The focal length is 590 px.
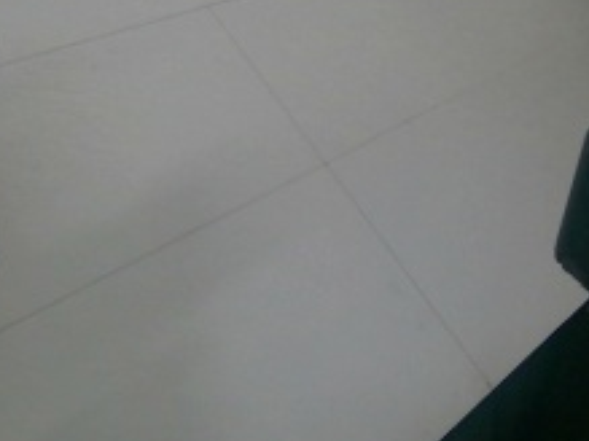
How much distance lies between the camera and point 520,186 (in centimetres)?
28.2

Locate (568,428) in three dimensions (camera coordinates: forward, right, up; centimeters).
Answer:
(23.3, 10.3, -7.9)

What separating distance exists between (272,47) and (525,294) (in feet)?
0.502

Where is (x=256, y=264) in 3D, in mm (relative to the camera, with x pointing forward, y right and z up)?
(213, -14, -16)

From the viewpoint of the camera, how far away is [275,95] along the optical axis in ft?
0.829

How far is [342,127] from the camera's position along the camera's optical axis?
0.258 metres

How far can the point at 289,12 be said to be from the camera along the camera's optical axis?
27.9 centimetres

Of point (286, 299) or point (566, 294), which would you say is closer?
point (286, 299)

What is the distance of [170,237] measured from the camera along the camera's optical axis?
0.672 ft

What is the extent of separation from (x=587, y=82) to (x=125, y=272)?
0.921ft

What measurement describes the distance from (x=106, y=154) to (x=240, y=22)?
9.7cm

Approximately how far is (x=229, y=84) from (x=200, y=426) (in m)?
0.138

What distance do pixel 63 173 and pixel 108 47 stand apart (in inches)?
2.48

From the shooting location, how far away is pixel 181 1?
257 mm

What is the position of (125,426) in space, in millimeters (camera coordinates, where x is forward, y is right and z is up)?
(173, -51, -62)

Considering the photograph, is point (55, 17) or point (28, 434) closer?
point (28, 434)

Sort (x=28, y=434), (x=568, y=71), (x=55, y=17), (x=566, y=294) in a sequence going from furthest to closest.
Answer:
(x=568, y=71)
(x=566, y=294)
(x=55, y=17)
(x=28, y=434)

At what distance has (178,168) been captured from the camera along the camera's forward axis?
0.219m

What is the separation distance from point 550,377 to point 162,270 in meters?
0.157

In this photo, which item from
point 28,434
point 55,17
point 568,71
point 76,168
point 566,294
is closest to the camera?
point 28,434

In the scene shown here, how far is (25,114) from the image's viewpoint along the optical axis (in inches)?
8.05

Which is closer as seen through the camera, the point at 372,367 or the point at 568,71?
the point at 372,367

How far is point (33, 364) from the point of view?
0.170 m
